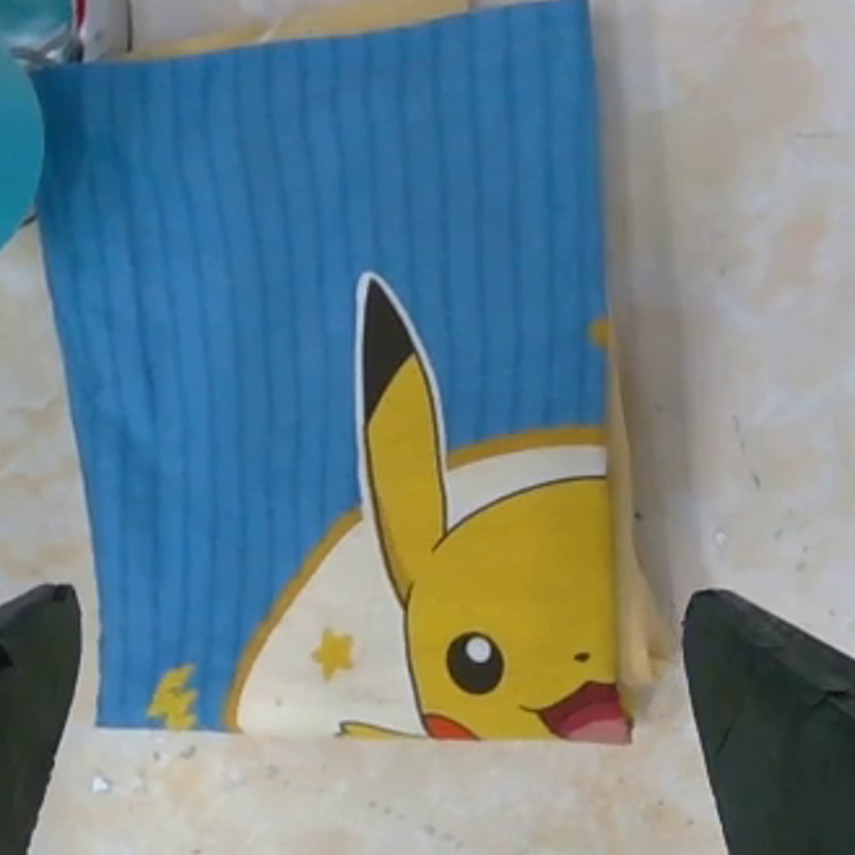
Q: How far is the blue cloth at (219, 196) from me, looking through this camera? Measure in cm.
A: 35.2cm
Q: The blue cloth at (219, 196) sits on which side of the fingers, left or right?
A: left
